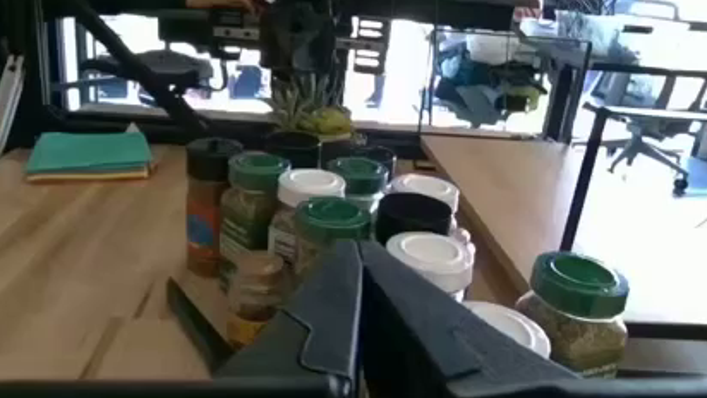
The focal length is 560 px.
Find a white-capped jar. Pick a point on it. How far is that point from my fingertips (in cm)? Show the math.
Where the fingertips would meet: at (359, 261), depth ≈ 10.9 cm
White-capped jar: at (435, 254), depth ≈ 28.0 cm
Ahead = object depth - fingertip depth = 28.0 - 10.9 = 17.1 cm
Right of the fingertips ≈ 5.5 cm
Down from the fingertips ≈ 2.6 cm
Distance = √(ahead² + right² + down²) = √(17.1² + 5.5² + 2.6²) = 18.1 cm
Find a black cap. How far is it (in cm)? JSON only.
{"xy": [213, 151], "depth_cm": 41.7}
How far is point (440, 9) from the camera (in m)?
1.097
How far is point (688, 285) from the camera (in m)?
0.408
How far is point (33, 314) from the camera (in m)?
0.378
